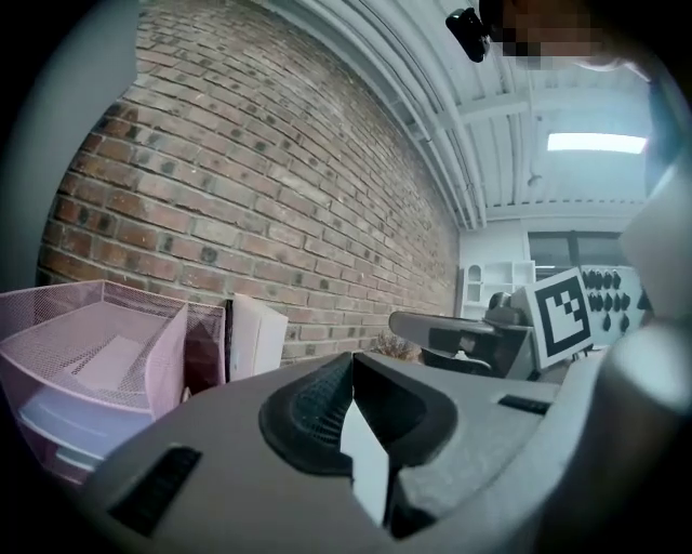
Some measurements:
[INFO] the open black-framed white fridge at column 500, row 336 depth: open black-framed white fridge not visible
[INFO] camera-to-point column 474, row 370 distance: 11 centimeters
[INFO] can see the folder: Y
